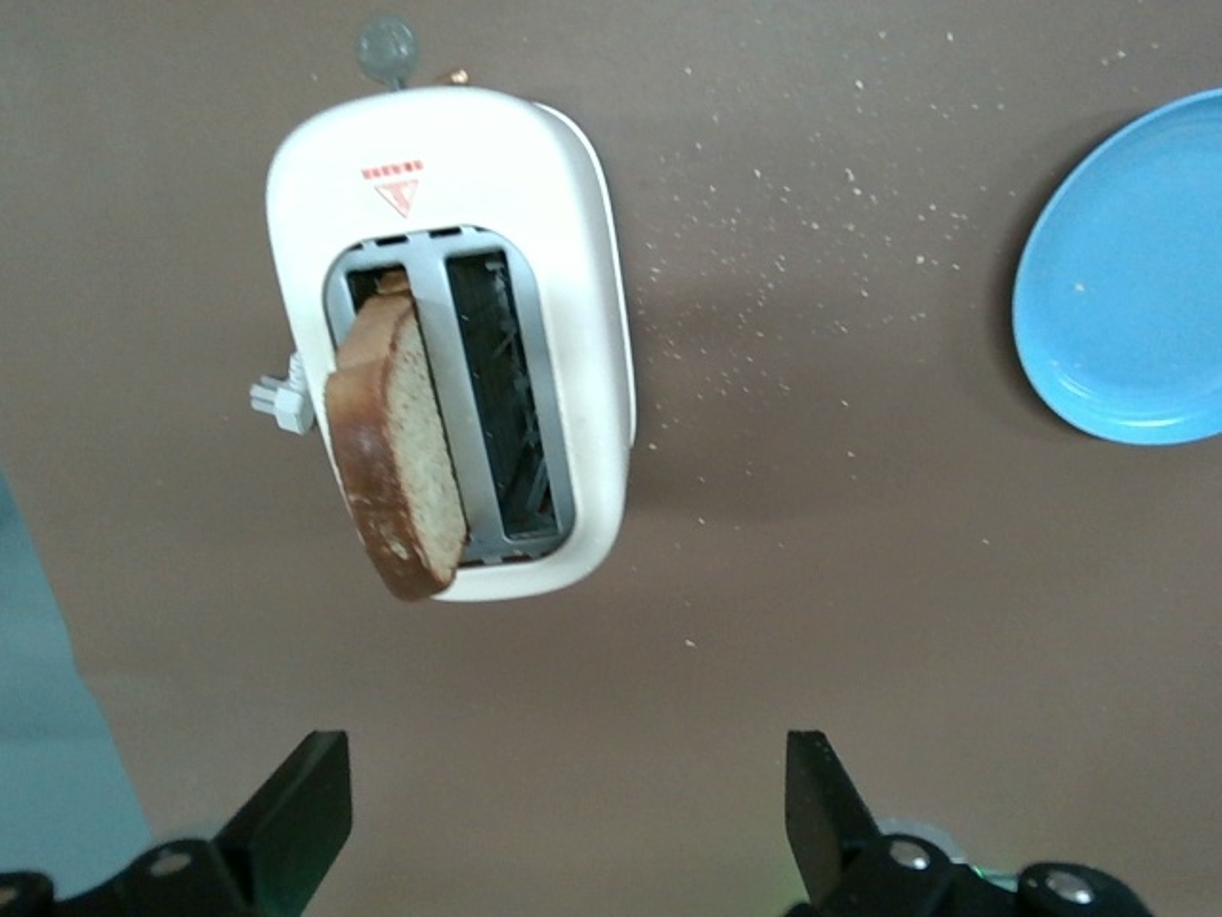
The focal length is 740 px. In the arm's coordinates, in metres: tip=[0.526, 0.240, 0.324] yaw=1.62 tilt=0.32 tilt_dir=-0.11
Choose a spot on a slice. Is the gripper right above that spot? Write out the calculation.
Slice: at (384, 415)
Where the gripper would land: (614, 448)
Offset right in the image: about -0.072 m
Offset up in the image: about 0.042 m
Image right, in the arm's axes = (cos(yaw), sin(yaw)) = (cos(1.62), sin(1.62)) = (-0.049, 0.999)
Image up, in the arm's axes = (-sin(yaw), cos(yaw)) = (-0.999, -0.049)
Move = offset right * image right + offset up * image up = -0.072 * (-0.049, 0.999) + 0.042 * (-0.999, -0.049) = (-0.038, -0.074) m
Target = tip + move = (0.526, 0.240) + (-0.038, -0.074) = (0.488, 0.166) m
Length of the move = sqrt((-0.038)^2 + (-0.074)^2) = 0.083 m
Lined up (within 0.02 m)? 0.083 >= 0.02, so no
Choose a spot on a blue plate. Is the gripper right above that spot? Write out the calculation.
Blue plate: at (1117, 291)
Where the gripper would land: (614, 448)
Offset right in the image: about 0.293 m
Offset up in the image: about 0.041 m
Image right, in the arm's axes = (cos(yaw), sin(yaw)) = (cos(1.62), sin(1.62)) = (-0.049, 0.999)
Image up, in the arm's axes = (-sin(yaw), cos(yaw)) = (-0.999, -0.049)
Move = offset right * image right + offset up * image up = 0.293 * (-0.049, 0.999) + 0.041 * (-0.999, -0.049) = (-0.055, 0.291) m
Target = tip + move = (0.526, 0.240) + (-0.055, 0.291) = (0.471, 0.531) m
Length of the move = sqrt((-0.055)^2 + 0.291^2) = 0.296 m
Lined up (within 0.02 m)? 0.296 >= 0.02, so no
